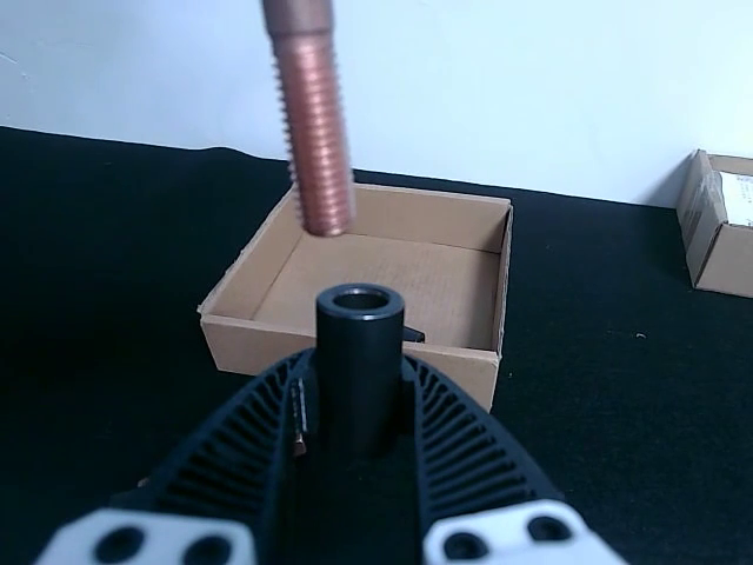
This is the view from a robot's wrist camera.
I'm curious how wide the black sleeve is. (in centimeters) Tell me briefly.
Probably around 1.9 cm.
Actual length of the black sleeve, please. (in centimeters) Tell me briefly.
Roughly 3.9 cm at its longest.
